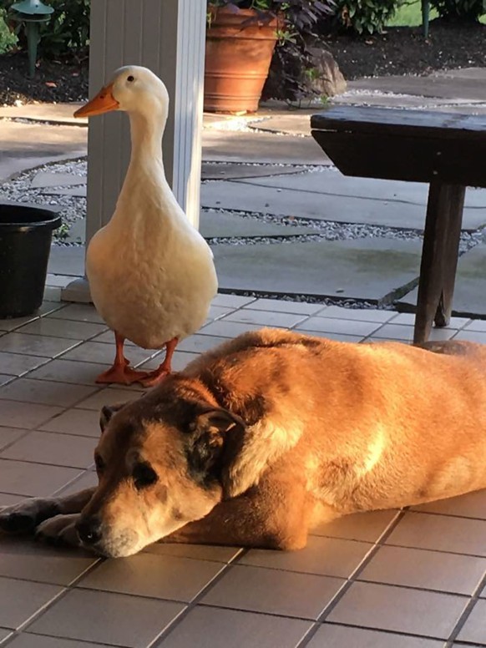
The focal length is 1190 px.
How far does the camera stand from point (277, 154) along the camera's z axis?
9523 millimetres

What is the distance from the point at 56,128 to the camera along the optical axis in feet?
34.0

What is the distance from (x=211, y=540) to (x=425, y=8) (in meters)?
16.5

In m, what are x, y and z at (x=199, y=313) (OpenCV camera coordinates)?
(-0.15, -0.04, 4.28)

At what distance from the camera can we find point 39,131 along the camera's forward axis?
10.2 metres

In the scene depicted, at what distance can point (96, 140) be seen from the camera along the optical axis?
520 centimetres

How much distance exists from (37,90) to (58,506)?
9.78 metres

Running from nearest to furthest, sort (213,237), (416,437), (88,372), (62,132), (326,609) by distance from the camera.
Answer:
(326,609) → (416,437) → (88,372) → (213,237) → (62,132)

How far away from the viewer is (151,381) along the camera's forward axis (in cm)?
425

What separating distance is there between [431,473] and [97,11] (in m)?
2.80

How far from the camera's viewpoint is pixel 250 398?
9.57 feet

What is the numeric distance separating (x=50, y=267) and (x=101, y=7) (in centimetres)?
140

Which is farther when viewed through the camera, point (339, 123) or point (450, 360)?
point (339, 123)

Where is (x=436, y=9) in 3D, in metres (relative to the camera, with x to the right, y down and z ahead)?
(3.20, -5.21, 19.80)

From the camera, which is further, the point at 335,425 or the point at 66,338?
the point at 66,338

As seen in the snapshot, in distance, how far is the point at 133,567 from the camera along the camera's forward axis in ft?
9.23

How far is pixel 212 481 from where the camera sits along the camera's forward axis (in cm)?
285

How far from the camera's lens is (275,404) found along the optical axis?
2908 millimetres

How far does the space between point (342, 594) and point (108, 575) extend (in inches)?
21.4

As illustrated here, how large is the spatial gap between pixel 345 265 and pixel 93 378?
7.13ft

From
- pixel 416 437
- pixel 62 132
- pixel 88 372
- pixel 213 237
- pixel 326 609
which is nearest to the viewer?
pixel 326 609

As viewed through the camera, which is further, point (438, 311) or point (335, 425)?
point (438, 311)

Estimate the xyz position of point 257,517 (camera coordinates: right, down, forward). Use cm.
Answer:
(4, 47, 287)
